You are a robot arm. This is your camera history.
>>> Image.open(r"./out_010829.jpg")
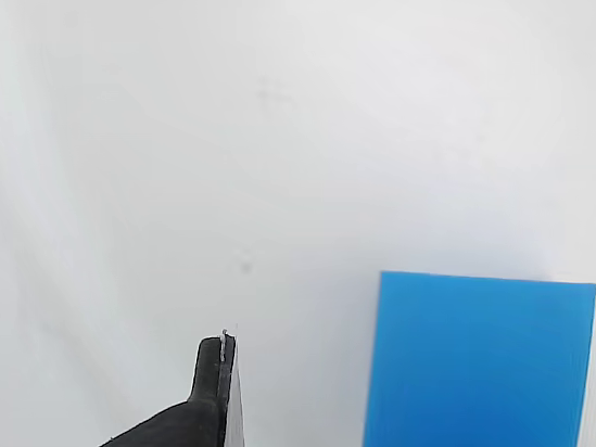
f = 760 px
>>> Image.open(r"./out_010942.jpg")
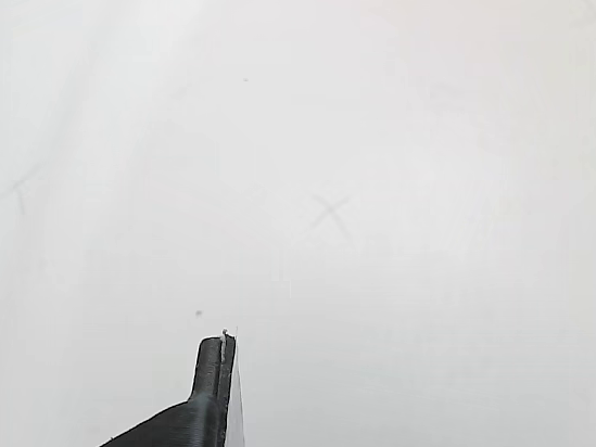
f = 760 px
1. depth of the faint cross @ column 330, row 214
237 millimetres
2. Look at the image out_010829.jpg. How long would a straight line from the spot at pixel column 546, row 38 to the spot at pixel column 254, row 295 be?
128 millimetres
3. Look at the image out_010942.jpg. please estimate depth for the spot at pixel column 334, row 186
240 millimetres
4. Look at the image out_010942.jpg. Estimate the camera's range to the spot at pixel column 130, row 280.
225 millimetres
